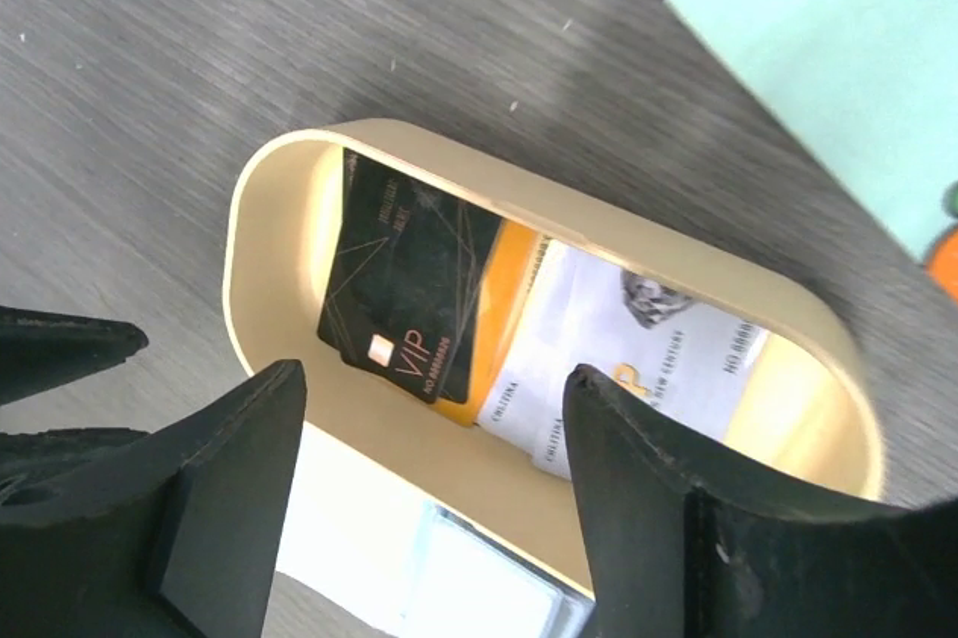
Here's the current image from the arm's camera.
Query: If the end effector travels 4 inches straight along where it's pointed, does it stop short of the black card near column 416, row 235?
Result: no
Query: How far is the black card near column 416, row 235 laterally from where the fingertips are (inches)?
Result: 0.2 inches to the left
